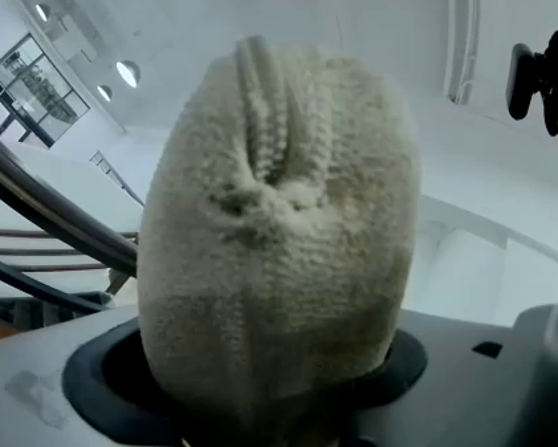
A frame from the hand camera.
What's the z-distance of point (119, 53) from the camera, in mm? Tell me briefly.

Point (119, 53) lies at roughly 2732 millimetres from the camera.

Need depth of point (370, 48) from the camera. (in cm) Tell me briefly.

Measured from the camera, point (370, 48) is 160.3 centimetres away.

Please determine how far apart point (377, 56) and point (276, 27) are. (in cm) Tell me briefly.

The vector from point (377, 56) to point (276, 27) has a length of 128.1 centimetres.

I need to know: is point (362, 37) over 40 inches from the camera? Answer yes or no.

Yes.

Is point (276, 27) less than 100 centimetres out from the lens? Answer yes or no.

No.

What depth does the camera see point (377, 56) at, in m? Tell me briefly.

Relative to the camera, point (377, 56) sits at a depth of 1.647 metres.

